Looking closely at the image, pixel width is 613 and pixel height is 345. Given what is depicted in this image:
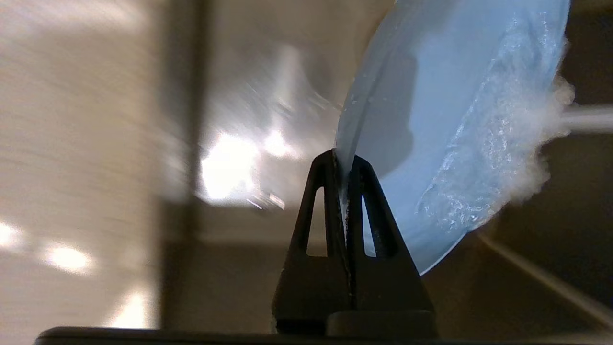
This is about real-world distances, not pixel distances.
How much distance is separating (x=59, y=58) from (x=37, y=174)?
5.3cm

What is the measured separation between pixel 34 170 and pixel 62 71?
47 millimetres

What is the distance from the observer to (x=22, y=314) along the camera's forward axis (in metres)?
0.154

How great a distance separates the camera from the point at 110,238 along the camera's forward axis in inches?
6.23

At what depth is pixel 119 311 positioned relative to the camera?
0.169 m

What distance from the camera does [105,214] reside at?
0.155 metres

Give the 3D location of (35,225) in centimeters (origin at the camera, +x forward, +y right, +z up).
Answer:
(14.6, -12.8, -2.3)

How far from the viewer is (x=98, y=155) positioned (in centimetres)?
14.8

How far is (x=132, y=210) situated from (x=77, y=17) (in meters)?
0.090

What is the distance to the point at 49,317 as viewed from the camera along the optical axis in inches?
6.22

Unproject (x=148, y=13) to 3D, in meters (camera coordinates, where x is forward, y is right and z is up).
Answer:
(0.142, -0.072, 0.075)

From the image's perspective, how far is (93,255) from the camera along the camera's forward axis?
0.157 metres

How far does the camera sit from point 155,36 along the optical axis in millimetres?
147

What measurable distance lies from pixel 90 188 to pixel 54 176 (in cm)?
1.5

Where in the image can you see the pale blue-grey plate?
[450,120]
